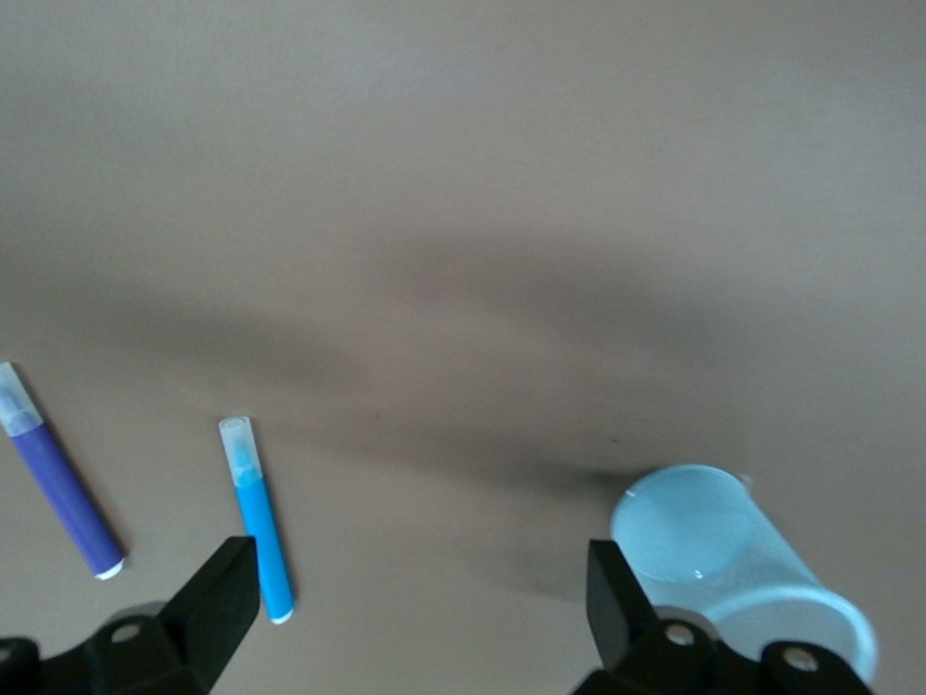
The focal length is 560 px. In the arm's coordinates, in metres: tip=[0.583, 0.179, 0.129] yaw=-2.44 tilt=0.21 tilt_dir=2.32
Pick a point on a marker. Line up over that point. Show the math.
Marker: at (31, 435)
Spot straight below the gripper: (439, 381)
Gap right in the picture ≈ -0.211 m
Gap up in the picture ≈ -0.022 m
Picture right, in the arm's axes = (cos(yaw), sin(yaw)) = (cos(-2.44), sin(-2.44)) = (-0.764, -0.645)
Picture up, in the arm's axes = (-sin(yaw), cos(yaw)) = (0.645, -0.764)
Move = gap right * picture right + gap up * picture up = -0.211 * (-0.764, -0.645) + (-0.022) * (0.645, -0.764) = (0.147, 0.153) m
New position = tip + move = (0.583, 0.179) + (0.147, 0.153) = (0.730, 0.332) m
Distance to move = sqrt(0.147^2 + 0.153^2) = 0.212 m
Already lined up (within 0.02 m)? 0.212 >= 0.02, so no
